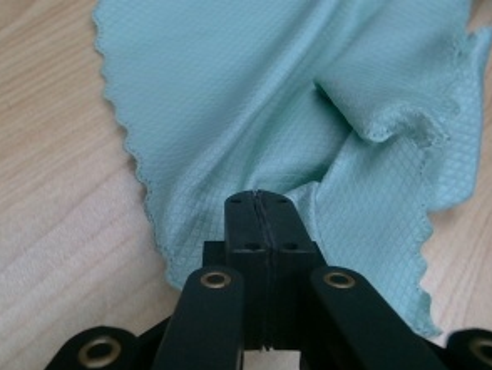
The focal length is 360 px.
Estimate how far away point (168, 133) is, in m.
0.140
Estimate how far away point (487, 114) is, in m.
0.162
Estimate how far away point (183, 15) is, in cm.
16.4
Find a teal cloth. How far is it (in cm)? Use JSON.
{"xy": [303, 99], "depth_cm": 14.2}
